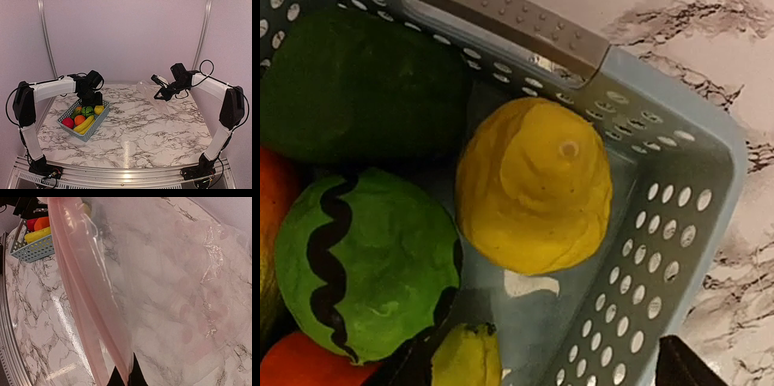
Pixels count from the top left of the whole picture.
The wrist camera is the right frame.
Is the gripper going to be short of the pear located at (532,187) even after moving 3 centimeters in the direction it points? Yes.
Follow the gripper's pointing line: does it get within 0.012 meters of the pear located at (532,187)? No.
